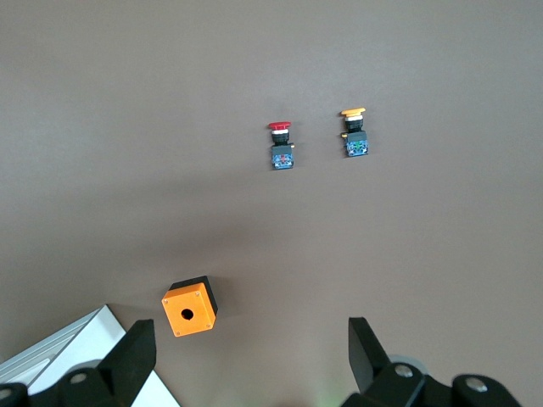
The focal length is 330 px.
To get my fingers lined up with the red-capped button, which way and how far do I move sideways? (Unit: metres)
Answer:
0.026 to the right
To grab the orange box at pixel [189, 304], do I steer left or right?
Answer:
left
Determine the axial distance between the fingertips and the red-capped button. (Unit: metres)
Answer:
0.393
In the end effector frame, what up/down move lines me up with the red-capped button? (Unit: metres)
Answer:
0.146 up
